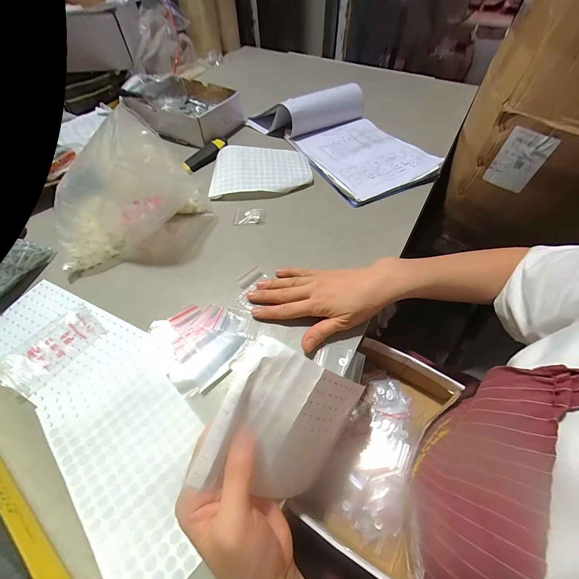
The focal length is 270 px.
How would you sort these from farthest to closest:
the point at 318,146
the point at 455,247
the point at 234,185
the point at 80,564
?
the point at 455,247, the point at 318,146, the point at 234,185, the point at 80,564

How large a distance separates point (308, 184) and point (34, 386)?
51.4 centimetres

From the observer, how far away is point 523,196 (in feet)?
1.738

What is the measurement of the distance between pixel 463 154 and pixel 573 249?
405 millimetres

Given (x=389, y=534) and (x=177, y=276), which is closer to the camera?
(x=389, y=534)

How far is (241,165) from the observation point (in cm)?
51.7

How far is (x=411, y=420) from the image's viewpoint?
0.380 metres

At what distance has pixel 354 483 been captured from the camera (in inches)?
13.68

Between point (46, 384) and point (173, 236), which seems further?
point (173, 236)

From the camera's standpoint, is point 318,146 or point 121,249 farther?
point 318,146

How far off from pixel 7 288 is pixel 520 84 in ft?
2.835

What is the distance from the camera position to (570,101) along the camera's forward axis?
0.416 metres

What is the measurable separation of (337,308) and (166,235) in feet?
1.054

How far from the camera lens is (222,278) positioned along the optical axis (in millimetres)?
411

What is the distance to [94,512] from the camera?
249mm

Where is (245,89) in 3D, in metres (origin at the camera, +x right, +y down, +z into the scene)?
(-0.166, -0.749, 0.997)

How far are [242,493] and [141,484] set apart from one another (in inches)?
5.42

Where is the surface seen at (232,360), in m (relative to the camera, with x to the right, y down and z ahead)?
(-0.071, 0.088, 0.333)

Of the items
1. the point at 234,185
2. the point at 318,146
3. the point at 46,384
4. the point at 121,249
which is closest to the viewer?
the point at 46,384

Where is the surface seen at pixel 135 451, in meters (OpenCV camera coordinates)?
(-0.160, 0.168, 0.277)

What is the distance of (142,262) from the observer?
0.431 m

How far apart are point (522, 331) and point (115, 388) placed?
18.64 inches

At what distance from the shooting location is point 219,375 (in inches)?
12.63
